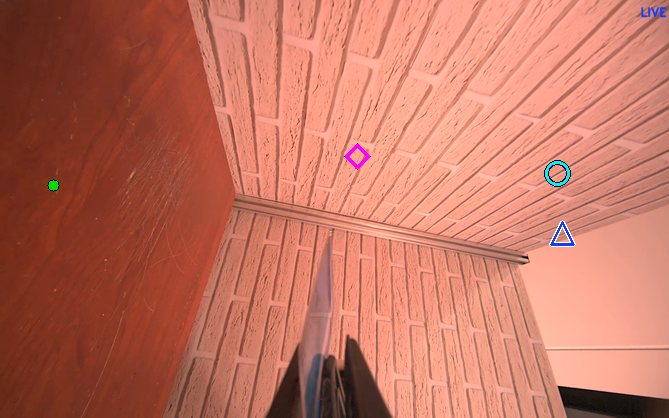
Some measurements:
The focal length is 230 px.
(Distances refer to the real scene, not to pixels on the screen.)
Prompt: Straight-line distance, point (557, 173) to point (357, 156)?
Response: about 40.5 cm

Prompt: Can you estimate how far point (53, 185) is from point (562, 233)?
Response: about 98.7 cm

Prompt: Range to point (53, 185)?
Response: about 16.9 cm

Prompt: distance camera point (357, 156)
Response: about 50.0 cm

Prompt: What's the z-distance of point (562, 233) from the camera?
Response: about 65.7 cm

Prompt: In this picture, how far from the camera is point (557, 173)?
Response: about 47.5 cm

